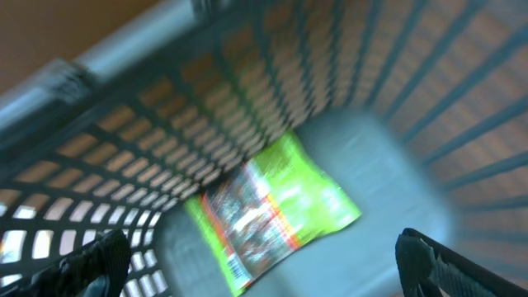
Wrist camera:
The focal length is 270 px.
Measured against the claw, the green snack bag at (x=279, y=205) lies right.
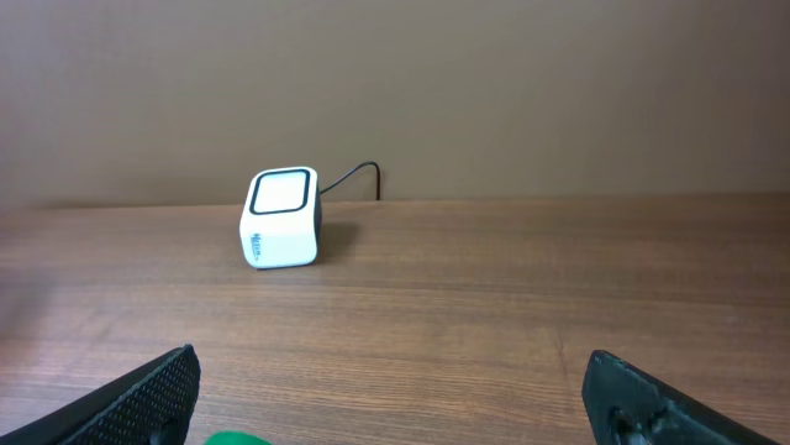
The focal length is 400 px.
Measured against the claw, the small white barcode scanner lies left.
